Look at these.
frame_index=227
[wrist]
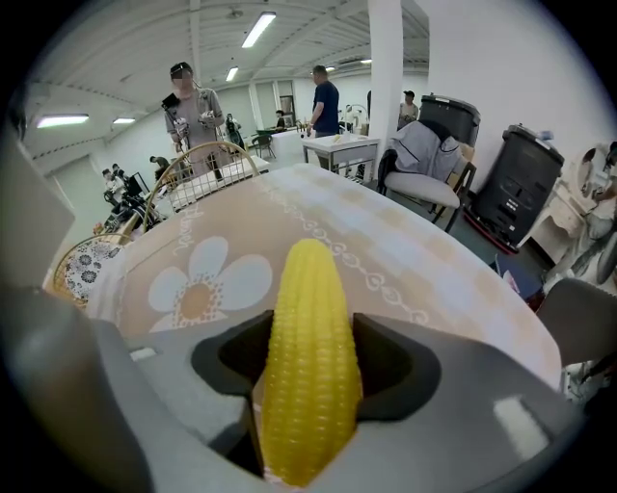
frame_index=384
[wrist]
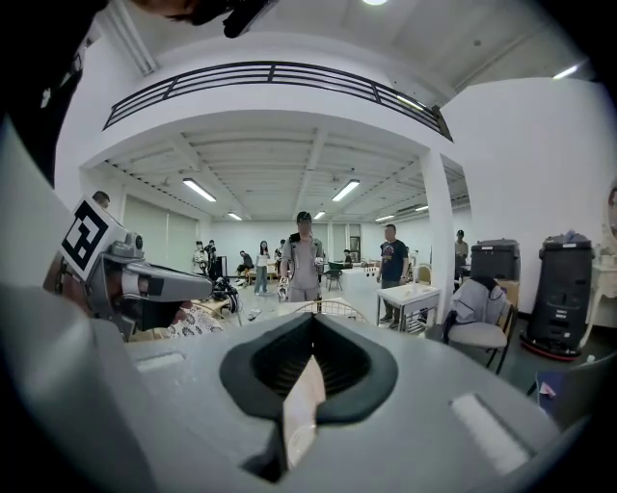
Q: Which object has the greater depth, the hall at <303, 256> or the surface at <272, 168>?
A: The surface at <272, 168>
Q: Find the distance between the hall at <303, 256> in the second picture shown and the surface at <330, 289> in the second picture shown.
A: Approx. 313.0 cm
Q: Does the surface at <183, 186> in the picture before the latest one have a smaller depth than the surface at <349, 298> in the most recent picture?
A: Yep
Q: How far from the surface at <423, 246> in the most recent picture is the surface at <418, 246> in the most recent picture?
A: Approx. 27.7 cm
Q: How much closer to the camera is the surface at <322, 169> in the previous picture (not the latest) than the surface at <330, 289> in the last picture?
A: 414.7 cm
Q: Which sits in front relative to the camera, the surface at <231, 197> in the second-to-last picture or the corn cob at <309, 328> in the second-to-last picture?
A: The corn cob at <309, 328> in the second-to-last picture
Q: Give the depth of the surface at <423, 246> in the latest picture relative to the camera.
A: Approx. 450.4 cm
